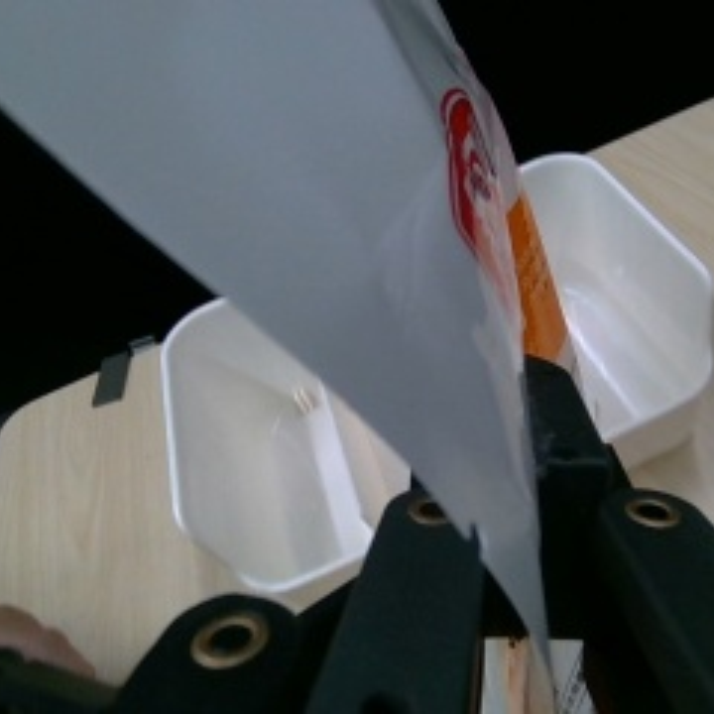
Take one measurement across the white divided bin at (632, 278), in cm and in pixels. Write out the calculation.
Physical span ≈ 13.9 cm
Edges: (598, 166), (676, 444)
Apparent span = √((676 - 598)² + (444 - 166)²) = 289 px
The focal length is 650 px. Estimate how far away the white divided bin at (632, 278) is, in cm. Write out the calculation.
Distance from the camera = focal length × physical span / apparent span = 650 × 13.9 / 289 = 31.3 cm
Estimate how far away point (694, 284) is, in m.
0.27
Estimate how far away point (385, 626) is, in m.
0.06
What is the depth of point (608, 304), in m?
0.37
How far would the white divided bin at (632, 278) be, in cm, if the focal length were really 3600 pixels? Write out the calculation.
Distance from the camera = focal length × physical span / apparent span = 3600 × 13.9 / 289 = 173.1 cm
